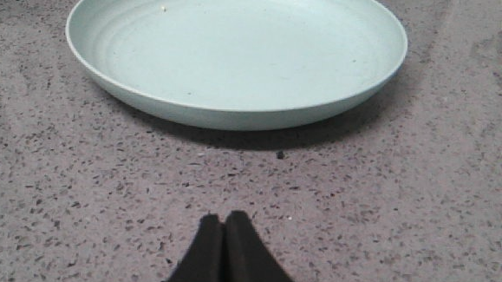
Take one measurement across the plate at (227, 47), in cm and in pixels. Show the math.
Physical size ≈ 18.3 cm
Edges: (70, 47), (407, 47)
Size in the image = 407 − 70 = 337 px
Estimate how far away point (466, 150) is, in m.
0.211
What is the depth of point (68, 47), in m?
0.280
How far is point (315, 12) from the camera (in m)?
0.317
